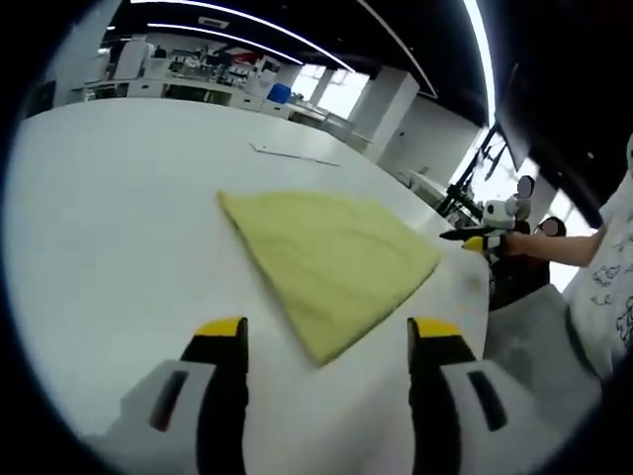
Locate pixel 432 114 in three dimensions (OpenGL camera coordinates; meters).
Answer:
(2.683, 2.929, -4.149)

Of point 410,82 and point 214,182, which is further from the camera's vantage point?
point 410,82

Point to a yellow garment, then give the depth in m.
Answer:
(328, 259), 0.229 m

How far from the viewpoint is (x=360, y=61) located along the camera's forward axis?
13.463 feet

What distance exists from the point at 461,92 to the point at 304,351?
5032mm

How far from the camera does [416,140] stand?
4.515 meters

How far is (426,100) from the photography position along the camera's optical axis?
163.80 inches

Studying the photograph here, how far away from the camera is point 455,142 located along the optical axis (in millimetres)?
3914

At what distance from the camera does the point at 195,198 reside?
214 millimetres

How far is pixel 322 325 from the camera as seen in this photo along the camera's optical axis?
0.159m

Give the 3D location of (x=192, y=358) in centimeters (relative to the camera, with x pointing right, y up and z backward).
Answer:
(-5.5, -5.3, -6.0)

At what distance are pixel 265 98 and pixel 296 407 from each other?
2695mm

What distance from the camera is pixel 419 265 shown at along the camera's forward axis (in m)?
0.329

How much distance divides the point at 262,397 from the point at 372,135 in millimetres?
4654

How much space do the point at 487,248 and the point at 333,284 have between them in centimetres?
33.5

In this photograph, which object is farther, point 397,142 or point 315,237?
point 397,142

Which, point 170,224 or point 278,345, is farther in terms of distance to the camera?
point 170,224

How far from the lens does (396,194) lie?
684 mm

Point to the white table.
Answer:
[109, 228]
